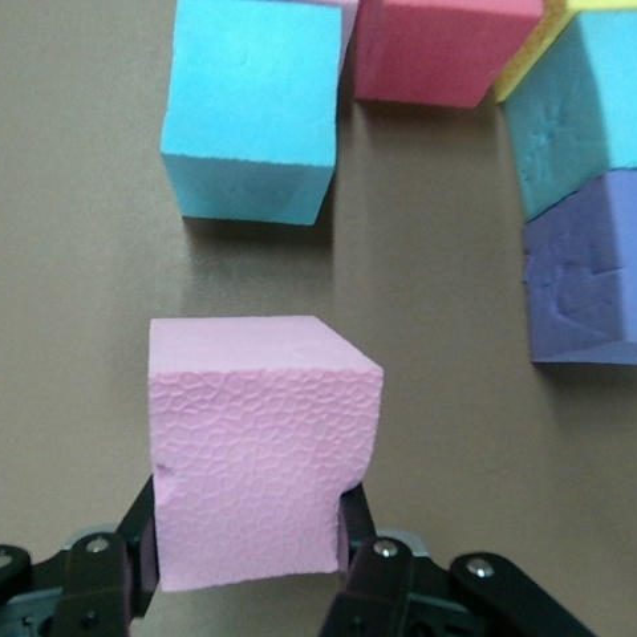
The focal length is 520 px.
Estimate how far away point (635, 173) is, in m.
0.180
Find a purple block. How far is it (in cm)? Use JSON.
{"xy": [617, 252], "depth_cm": 17.5}
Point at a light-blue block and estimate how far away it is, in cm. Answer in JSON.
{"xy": [248, 136], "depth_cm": 17.2}
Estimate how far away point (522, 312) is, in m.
0.230
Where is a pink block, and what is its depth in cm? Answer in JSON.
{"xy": [266, 404], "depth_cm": 12.7}
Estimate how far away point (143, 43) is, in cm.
23.7
